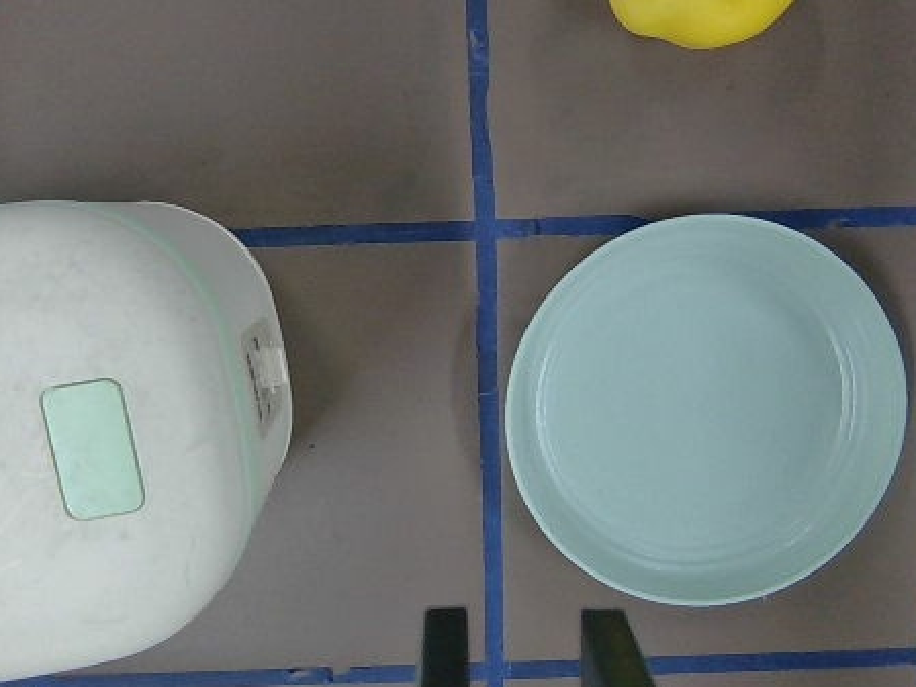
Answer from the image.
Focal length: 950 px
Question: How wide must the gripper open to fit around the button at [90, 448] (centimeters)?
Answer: Around 2.6 cm.

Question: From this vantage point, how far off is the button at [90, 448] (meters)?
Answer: Around 0.305 m.

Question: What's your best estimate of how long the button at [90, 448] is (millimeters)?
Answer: Around 44 mm.

